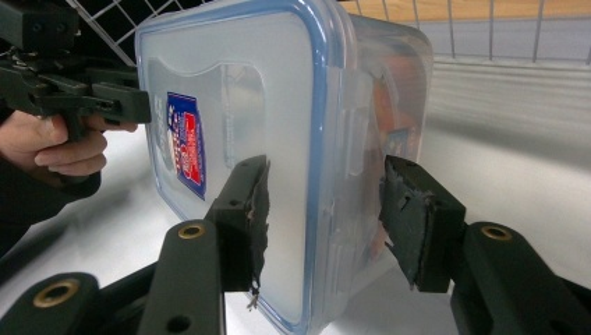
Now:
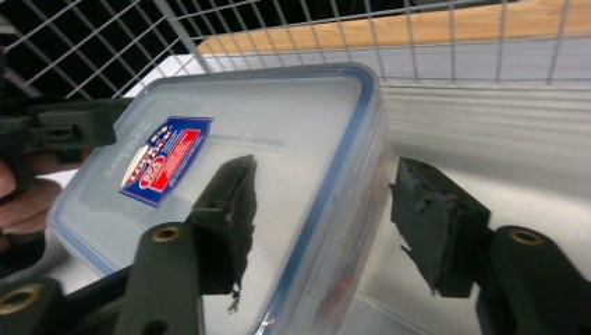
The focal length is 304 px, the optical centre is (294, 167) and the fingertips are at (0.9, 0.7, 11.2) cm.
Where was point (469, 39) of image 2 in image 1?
[559, 16]
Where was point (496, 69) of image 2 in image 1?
[586, 49]
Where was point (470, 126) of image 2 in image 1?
[547, 108]
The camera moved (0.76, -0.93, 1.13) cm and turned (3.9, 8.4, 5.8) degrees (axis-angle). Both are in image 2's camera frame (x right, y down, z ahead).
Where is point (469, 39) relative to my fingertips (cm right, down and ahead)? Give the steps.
Same point in image 1: (559, 16)
Lens distortion: small
Corrected for the turn = (559, 16) rotated by (-3.9, -8.4, -5.8) degrees = (470, 34)
Shift in y = 34 − 39 = -5 px, too small to triangulate
Depth ≈ 24.8 cm
Right of the camera = (x − centre x) × depth / focal length = (469 − 294) × 24.8 / 304 = 14.3 cm
Down from the camera = (y − centre y) × depth / focal length = (39 − 167) × 24.8 / 304 = -10.4 cm
Offset = (right, down, depth) − fingertips = (14.3, -10.4, 24.8) − (0.9, 0.7, 11.2) = (13.4, -11.1, 13.6) cm
Between the fingers? no
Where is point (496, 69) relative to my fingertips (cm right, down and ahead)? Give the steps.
Same point in image 1: (586, 49)
Lens distortion: small
Corrected for the turn = (586, 49) rotated by (-3.9, -8.4, -5.8) degrees = (495, 61)
Shift in y = 61 − 69 = -8 px, too small to triangulate
Depth ≈ 21.1 cm
Right of the camera ≈ 14.2 cm
Down from the camera ≈ -6.9 cm
Offset = (right, down, depth) − fingertips = (14.2, -6.9, 21.1) − (0.9, 0.7, 11.2) = (13.3, -7.6, 9.9) cm
Between the fingers? no
